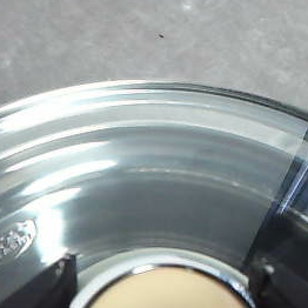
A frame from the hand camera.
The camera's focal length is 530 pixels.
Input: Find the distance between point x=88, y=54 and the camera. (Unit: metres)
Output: 0.420 metres.
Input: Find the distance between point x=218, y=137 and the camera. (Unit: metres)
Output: 0.189 metres.
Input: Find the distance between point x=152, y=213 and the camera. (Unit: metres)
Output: 0.192 metres.
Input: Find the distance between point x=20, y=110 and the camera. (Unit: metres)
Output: 0.184 metres.
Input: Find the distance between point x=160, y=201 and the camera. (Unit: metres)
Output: 0.191 metres.
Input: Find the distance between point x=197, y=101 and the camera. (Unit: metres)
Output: 0.193 metres.
